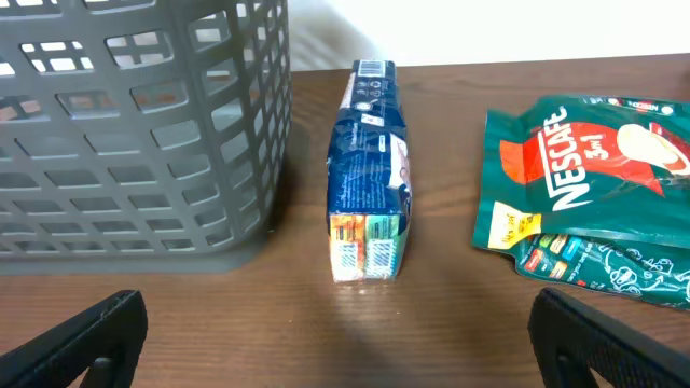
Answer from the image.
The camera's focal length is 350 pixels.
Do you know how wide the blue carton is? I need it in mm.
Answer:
Close to 65 millimetres.
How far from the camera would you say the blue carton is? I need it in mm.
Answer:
Somewhere near 250 millimetres.
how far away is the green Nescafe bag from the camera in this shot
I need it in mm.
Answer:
Its depth is about 241 millimetres.
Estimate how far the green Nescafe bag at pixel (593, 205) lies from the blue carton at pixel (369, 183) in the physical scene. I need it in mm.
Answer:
Looks like 157 millimetres.
